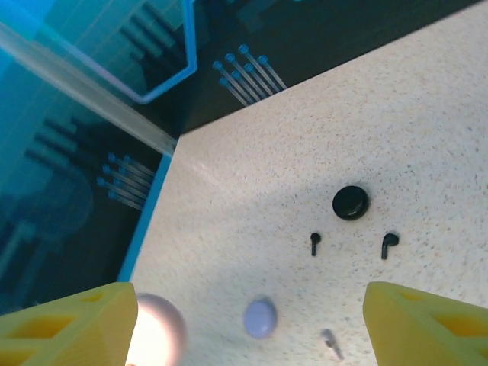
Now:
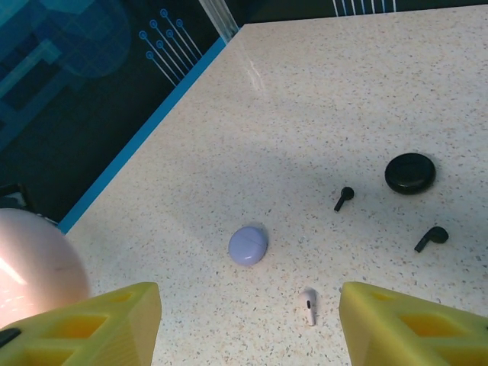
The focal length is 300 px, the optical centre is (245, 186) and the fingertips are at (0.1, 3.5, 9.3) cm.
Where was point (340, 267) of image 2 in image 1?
[338, 300]
